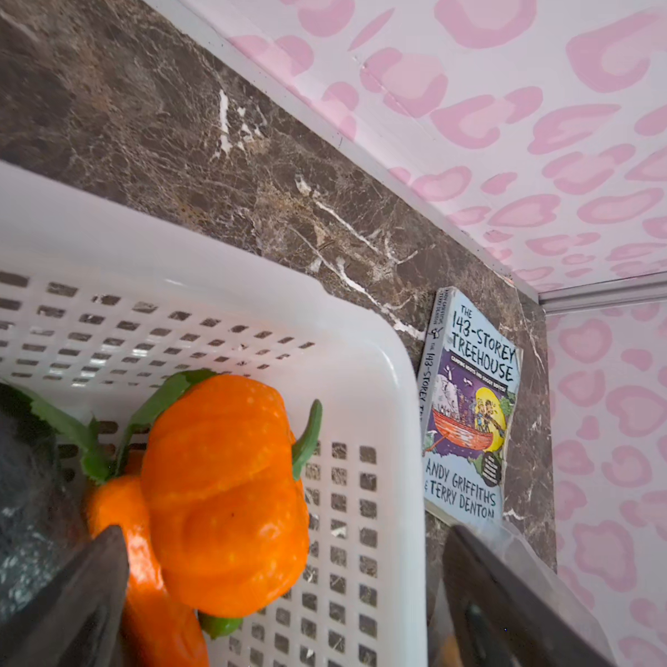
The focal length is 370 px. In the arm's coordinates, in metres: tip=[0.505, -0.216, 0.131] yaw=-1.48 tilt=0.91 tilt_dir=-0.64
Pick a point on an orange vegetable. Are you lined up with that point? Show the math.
Orange vegetable: pixel (223, 494)
Where the gripper would land if it went straight down: (207, 517)
Error right in the image ≈ 0.005 m
Error up in the image ≈ 0.007 m
Image right, in the arm's axes = (cos(yaw), sin(yaw)) = (cos(-1.48), sin(-1.48)) = (0.091, -0.996)
Image up, in the arm's axes = (-sin(yaw), cos(yaw)) = (0.996, 0.091)
Move = error right * image right + error up * image up = 0.005 * (0.091, -0.996) + 0.007 * (0.996, 0.091) = (0.007, -0.004) m
Goal = tip + move = (0.505, -0.216) + (0.007, -0.004) = (0.512, -0.220) m
Length of the move = sqrt(0.007^2 + (-0.004)^2) = 0.008 m
Lined up (within 0.02 m)? 0.008 < 0.02, so yes
